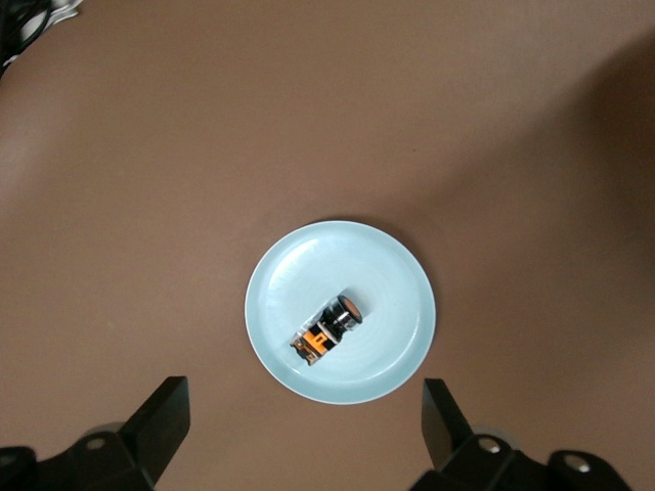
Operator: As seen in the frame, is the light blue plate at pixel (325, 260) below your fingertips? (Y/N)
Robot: N
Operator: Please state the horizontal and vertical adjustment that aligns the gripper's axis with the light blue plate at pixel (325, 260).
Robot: 0.5cm to the right, 3.2cm up
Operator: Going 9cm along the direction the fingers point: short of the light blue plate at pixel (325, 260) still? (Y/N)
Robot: Y
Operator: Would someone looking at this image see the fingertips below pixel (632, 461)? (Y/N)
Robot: N
